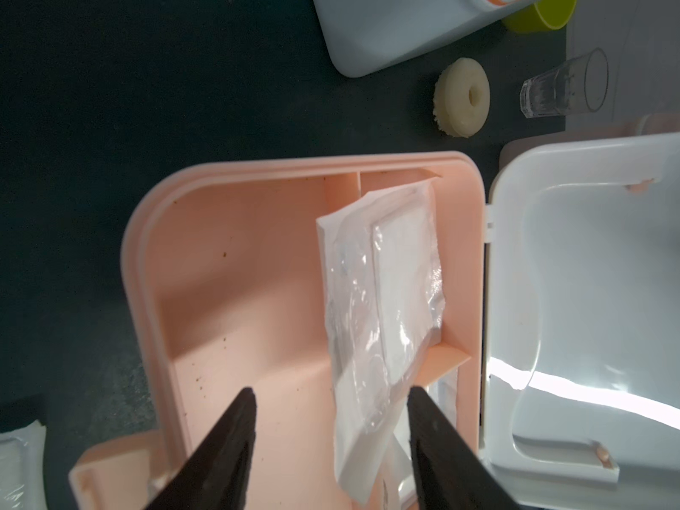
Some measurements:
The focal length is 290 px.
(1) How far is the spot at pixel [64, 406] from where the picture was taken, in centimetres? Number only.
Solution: 17
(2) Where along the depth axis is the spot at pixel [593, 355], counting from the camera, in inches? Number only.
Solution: 7
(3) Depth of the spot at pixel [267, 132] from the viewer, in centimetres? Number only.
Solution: 21
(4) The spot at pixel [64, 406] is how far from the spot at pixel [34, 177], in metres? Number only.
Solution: 0.13
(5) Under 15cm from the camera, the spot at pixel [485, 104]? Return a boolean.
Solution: false
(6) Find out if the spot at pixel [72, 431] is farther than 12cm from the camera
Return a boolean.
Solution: true
